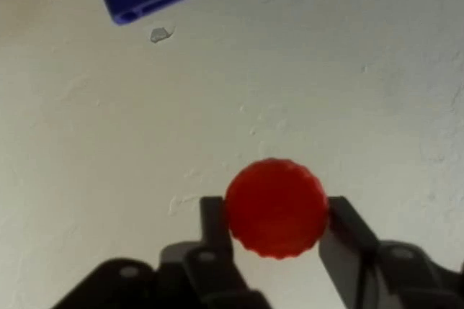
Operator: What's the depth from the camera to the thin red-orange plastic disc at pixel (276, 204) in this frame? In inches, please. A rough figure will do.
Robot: around 6 inches
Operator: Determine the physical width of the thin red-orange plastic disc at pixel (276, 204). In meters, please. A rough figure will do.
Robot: around 0.03 meters
